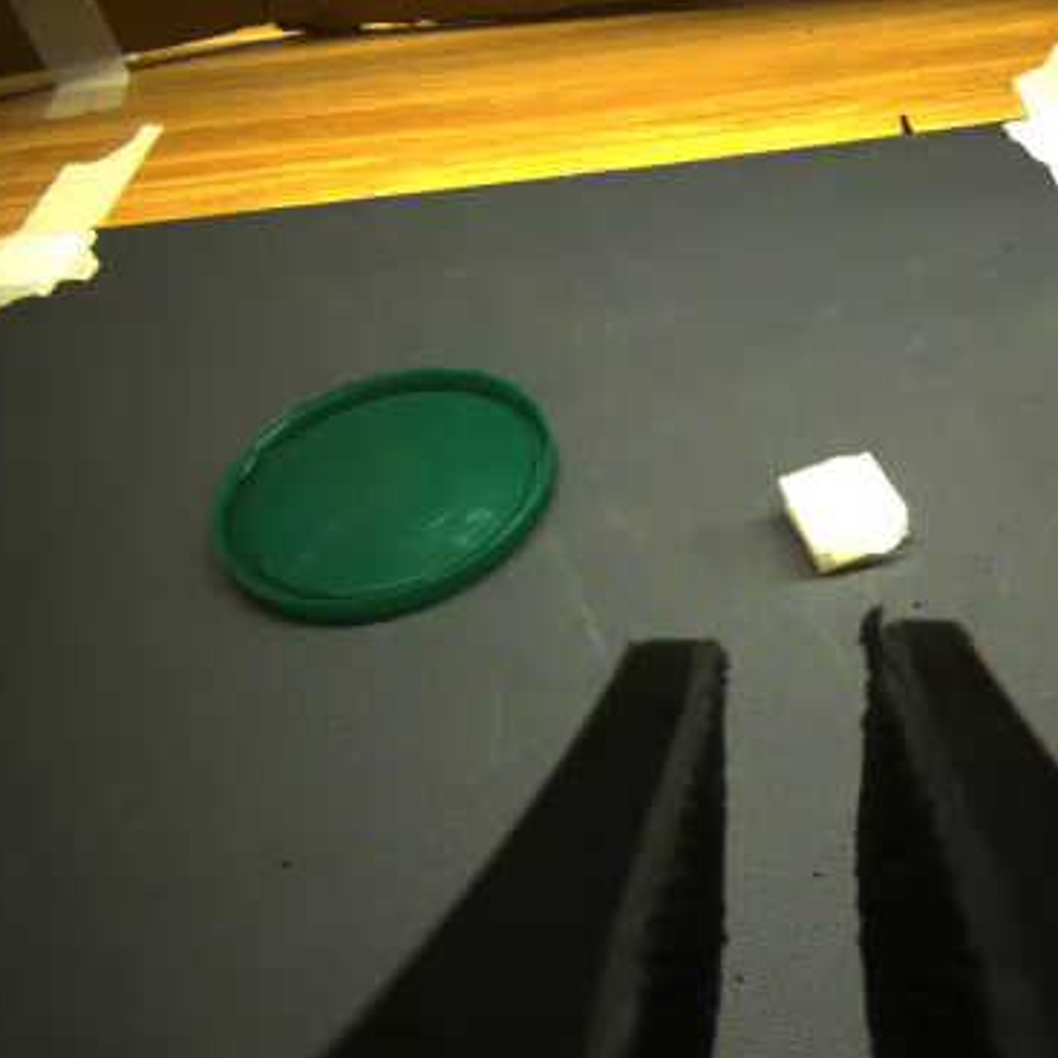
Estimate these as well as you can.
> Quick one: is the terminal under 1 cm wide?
no
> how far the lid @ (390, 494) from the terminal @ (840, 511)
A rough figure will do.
10 cm
